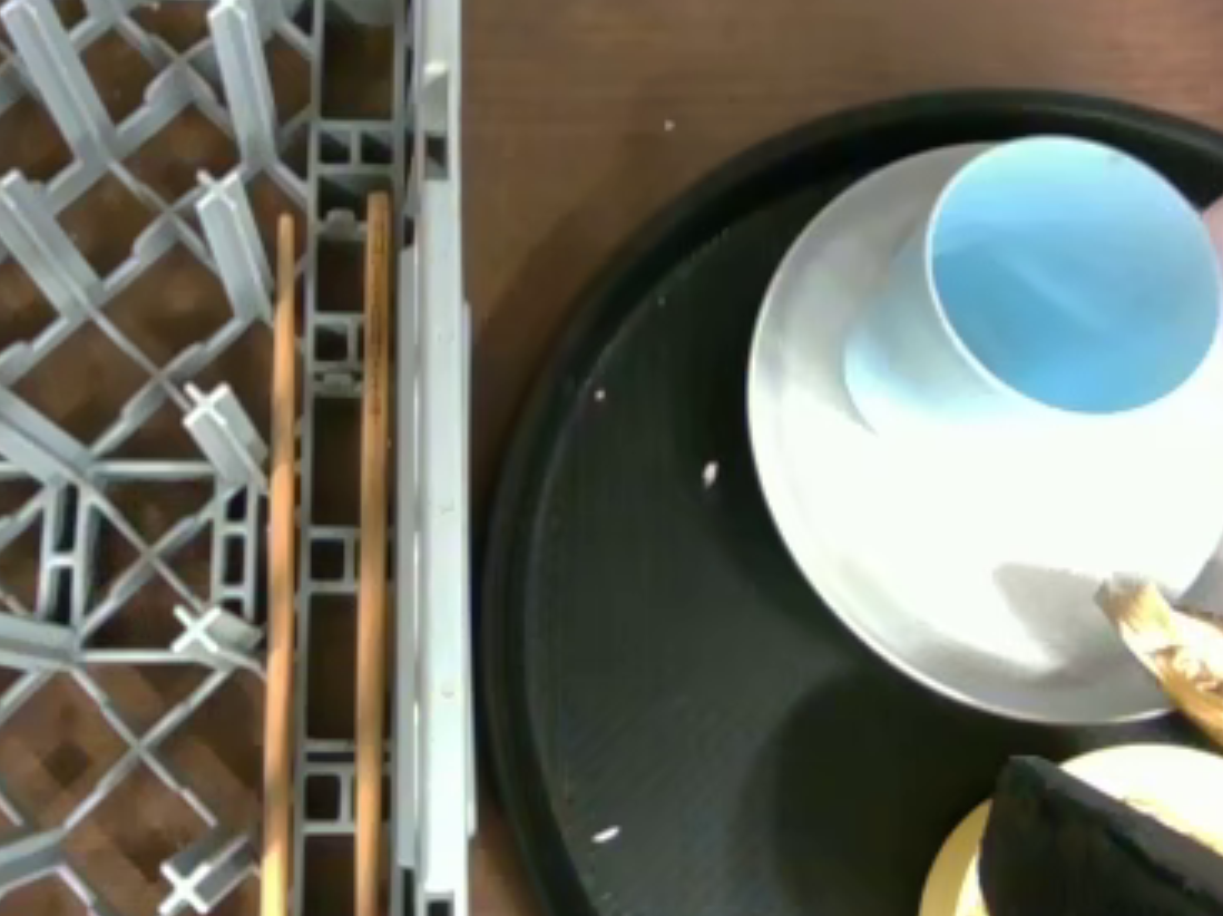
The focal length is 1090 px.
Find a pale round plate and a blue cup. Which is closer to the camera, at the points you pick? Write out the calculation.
Pale round plate: pixel (954, 539), depth ≈ 34.4 cm
Blue cup: pixel (1037, 325), depth ≈ 30.7 cm
Comparison: 30.7 < 34.4
Closer to the camera: blue cup
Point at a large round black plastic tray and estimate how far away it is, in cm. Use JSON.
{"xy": [740, 783], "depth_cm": 32.4}
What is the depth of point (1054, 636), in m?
0.338
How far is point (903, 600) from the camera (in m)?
0.337
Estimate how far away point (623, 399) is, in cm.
35.0
